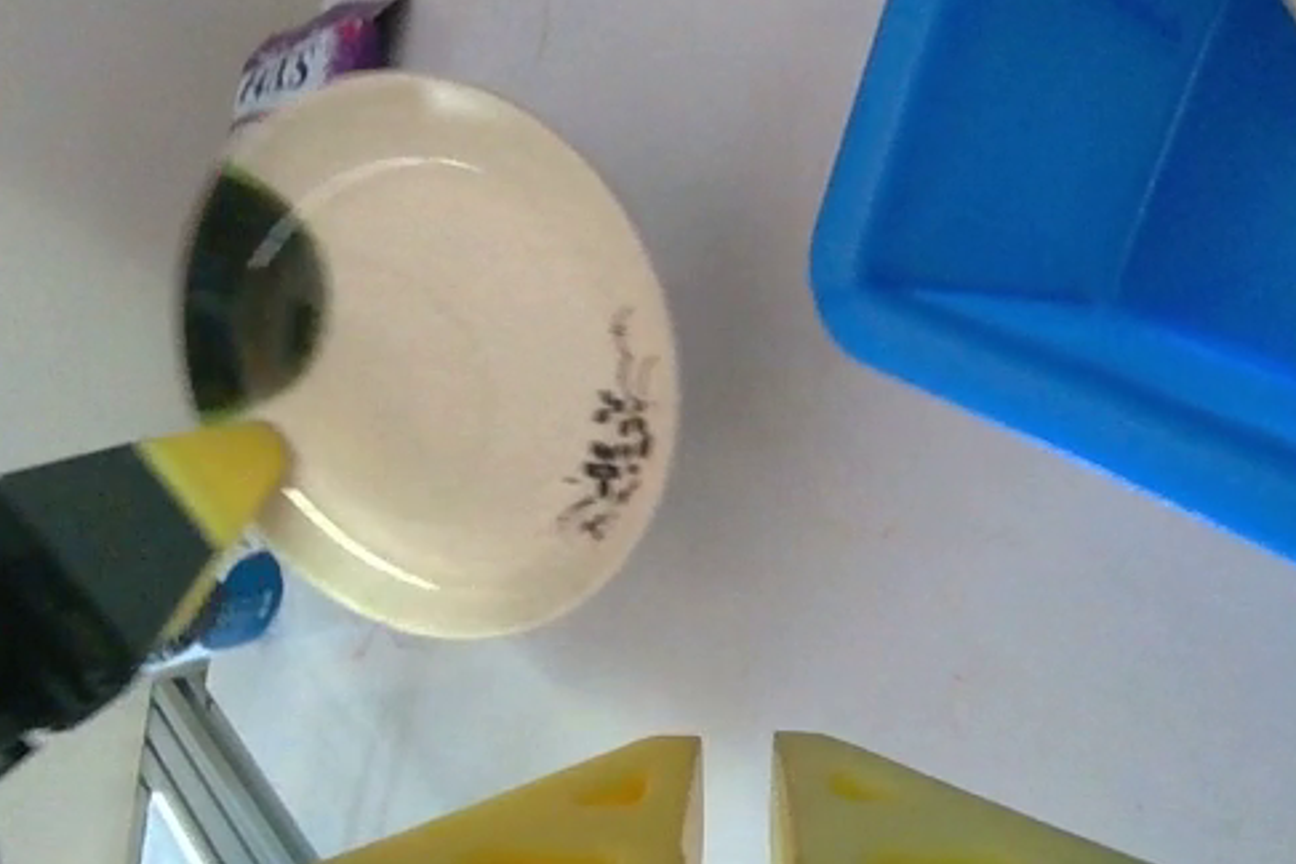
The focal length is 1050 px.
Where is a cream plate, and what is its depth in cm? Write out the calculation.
Pixel: (476, 417)
Opposite edges: (436, 82), (488, 632)
Span in the image = √((488 - 436)² + (632 - 82)²) = 552 px
Real span ≈ 14.5 cm
Distance from the camera = focal length · real span / span in the image = 1050 · 14.5 / 552 = 27.6 cm
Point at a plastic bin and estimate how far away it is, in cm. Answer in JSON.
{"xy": [1121, 222], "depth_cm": 22.9}
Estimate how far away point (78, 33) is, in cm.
49.0
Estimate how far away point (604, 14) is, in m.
0.36
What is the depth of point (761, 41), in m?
0.32
